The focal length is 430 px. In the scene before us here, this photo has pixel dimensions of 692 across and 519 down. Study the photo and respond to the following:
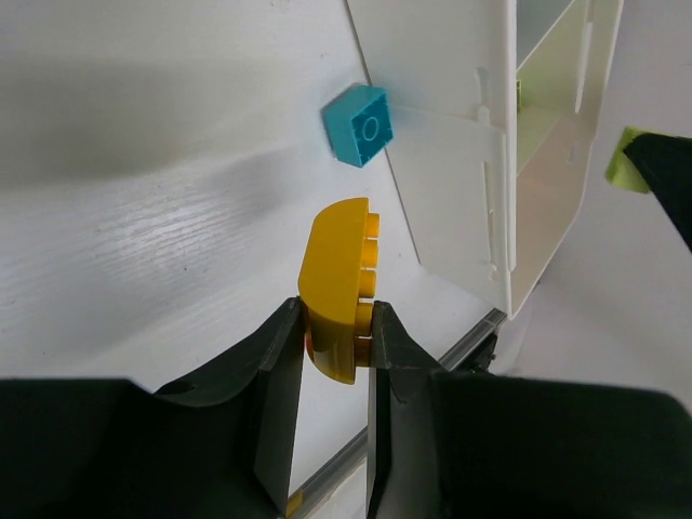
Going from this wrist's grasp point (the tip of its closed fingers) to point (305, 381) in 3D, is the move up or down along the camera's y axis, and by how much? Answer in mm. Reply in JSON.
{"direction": "down", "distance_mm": 72}

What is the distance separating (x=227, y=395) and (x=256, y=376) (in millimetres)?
14

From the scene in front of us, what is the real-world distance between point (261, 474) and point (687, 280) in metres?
0.769

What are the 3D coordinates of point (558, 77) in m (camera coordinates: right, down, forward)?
(0.155, -0.136, 0.307)

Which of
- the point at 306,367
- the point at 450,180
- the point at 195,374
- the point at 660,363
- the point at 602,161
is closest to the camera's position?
the point at 195,374

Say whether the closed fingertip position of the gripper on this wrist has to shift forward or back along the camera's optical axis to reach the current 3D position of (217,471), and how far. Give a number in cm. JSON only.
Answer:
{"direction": "back", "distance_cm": 8.6}

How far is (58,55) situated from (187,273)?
0.328ft

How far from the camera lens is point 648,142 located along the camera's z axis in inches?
8.46

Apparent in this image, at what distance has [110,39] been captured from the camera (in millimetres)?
145

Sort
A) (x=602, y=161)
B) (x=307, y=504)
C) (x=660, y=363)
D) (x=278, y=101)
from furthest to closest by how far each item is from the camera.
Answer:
1. (x=660, y=363)
2. (x=602, y=161)
3. (x=307, y=504)
4. (x=278, y=101)

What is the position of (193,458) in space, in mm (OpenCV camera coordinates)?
(-21, 26, 57)

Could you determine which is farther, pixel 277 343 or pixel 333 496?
pixel 333 496

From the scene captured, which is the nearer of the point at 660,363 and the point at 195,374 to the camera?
the point at 195,374

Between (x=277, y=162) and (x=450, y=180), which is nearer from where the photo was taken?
(x=277, y=162)

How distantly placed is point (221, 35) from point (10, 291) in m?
0.126

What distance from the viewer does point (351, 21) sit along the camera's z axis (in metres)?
0.222

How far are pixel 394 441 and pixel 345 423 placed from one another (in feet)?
1.223

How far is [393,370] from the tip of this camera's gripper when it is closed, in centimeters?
6.7

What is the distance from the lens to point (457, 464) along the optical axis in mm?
31

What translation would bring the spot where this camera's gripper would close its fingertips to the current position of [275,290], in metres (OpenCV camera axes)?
(-0.037, 0.000, 0.106)

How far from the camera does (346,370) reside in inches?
5.50

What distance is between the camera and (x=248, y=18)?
17.9 cm

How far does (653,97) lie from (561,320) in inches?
15.67

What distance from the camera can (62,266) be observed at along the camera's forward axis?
0.524 feet

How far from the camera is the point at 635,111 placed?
0.608 meters

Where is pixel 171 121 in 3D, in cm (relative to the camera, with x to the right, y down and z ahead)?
(-7.1, -5.7, 17.1)

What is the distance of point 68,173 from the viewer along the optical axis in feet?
0.492
